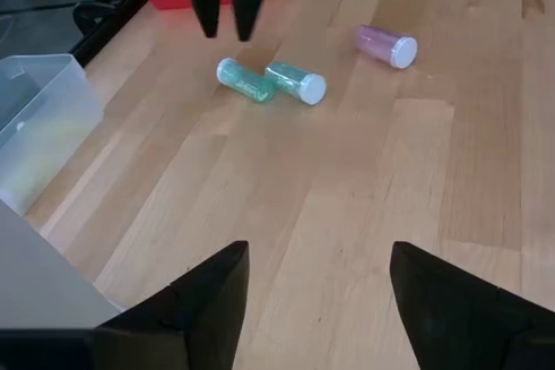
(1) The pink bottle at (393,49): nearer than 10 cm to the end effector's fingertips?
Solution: Nope.
